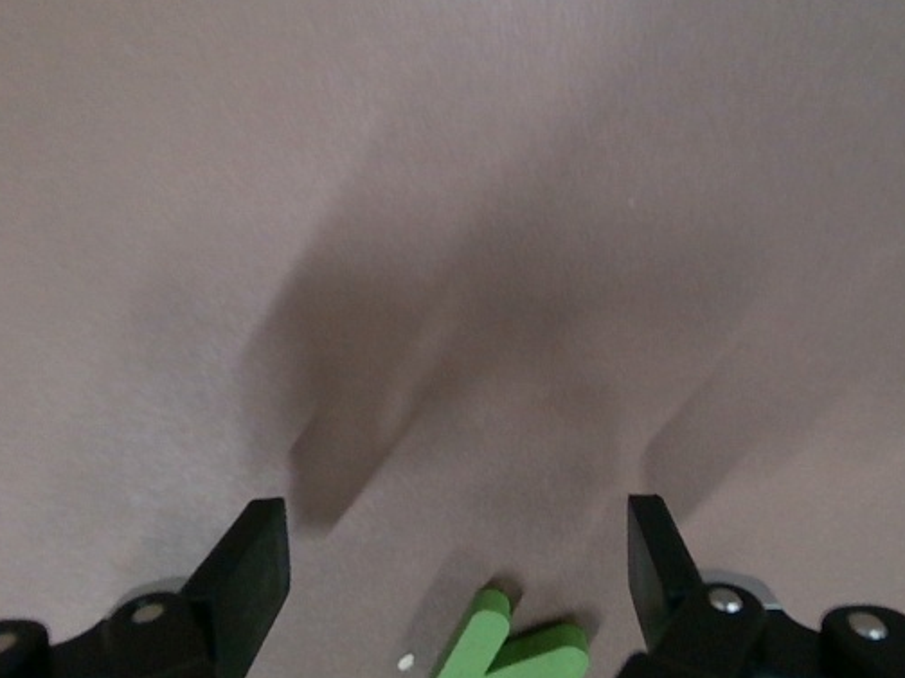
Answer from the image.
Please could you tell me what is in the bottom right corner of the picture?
It is a black gripper finger with round metal fasteners.
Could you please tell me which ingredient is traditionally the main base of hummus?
Chickpeas
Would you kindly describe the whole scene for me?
The photo looks onto a plain, pinkish-grey surface crossed by several soft shadows. Black gripper fingers with metal fasteners reach in from the lower left and lower right. Between them, a bright green item with two arms is partly visible at the bottom edge.
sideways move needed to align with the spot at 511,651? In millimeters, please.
13 mm right
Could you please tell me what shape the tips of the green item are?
Rounded
